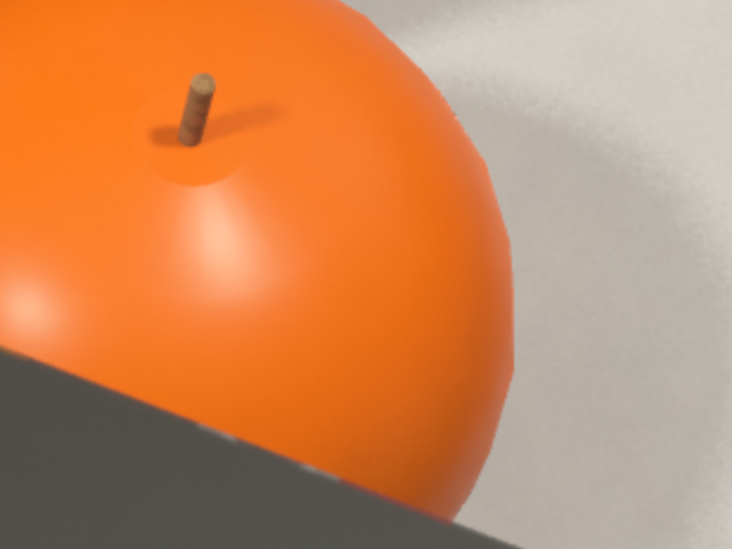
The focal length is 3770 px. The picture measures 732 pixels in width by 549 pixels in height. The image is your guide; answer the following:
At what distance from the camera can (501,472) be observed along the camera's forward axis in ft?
1.493

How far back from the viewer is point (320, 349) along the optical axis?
0.379 m

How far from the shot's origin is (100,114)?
1.253 ft

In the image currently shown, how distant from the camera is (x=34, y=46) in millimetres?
388

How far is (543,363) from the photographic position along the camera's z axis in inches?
18.25
